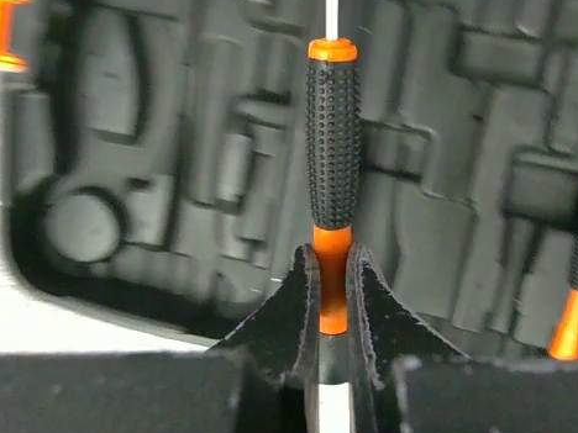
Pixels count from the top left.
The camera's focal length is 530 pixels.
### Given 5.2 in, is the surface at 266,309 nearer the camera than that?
Yes

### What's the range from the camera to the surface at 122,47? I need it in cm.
25.0 cm

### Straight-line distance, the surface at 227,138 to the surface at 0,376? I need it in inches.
8.2 in

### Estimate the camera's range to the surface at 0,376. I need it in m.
0.036 m

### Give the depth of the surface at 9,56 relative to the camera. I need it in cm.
25.1 cm

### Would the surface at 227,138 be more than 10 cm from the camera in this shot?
Yes

